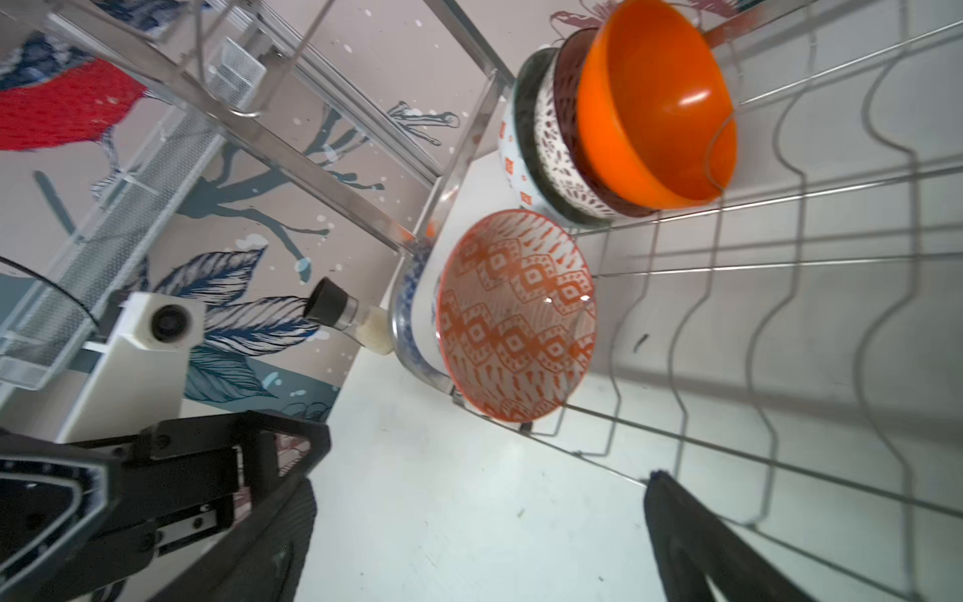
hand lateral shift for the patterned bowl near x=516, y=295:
Right 3 centimeters
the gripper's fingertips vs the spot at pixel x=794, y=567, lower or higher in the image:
Higher
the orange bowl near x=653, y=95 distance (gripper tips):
24 centimeters
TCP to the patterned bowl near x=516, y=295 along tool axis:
16 centimeters
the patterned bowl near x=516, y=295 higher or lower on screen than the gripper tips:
Higher
